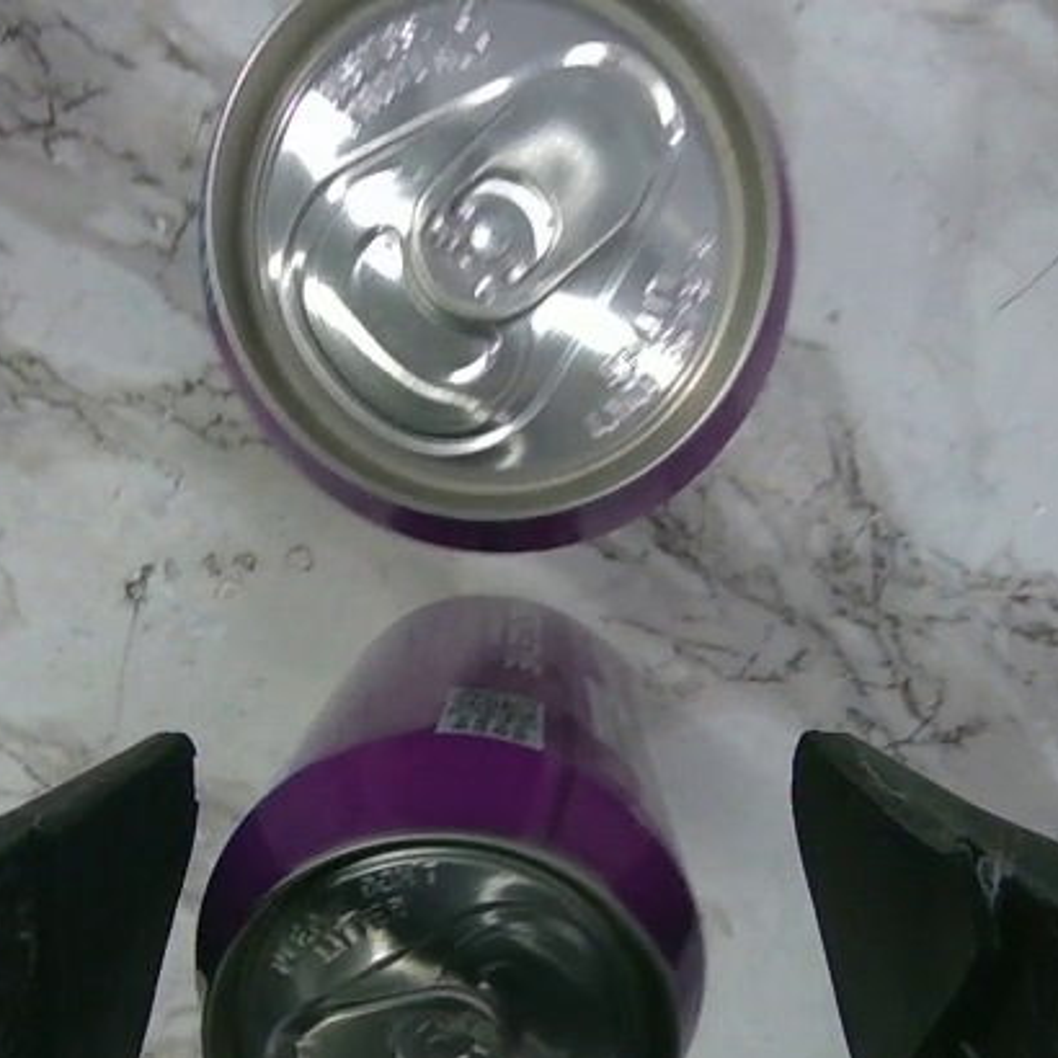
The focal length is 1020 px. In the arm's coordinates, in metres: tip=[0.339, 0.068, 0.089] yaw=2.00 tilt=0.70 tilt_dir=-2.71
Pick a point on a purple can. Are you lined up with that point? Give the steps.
Purple can: pixel (452, 940)
Spot straight below the gripper: (495, 748)
Gap right in the image ≈ -0.003 m
Gap up in the image ≈ -0.009 m
Image right, in the arm's axes = (cos(yaw), sin(yaw)) = (cos(2.00), sin(2.00)) = (-0.416, 0.909)
Image up, in the arm's axes = (-sin(yaw), cos(yaw)) = (-0.909, -0.416)
Move = gap right × image right + gap up × image up = -0.003 × (-0.416, 0.909) + (-0.009) × (-0.909, -0.416) = (0.009, 0.001) m
Goal = tip + move = (0.339, 0.068) + (0.009, 0.001) = (0.348, 0.069) m
Distance to move = √(0.009² + 0.001²) = 0.009 m
Lined up (within 0.02 m)? 0.009 < 0.02, so yes
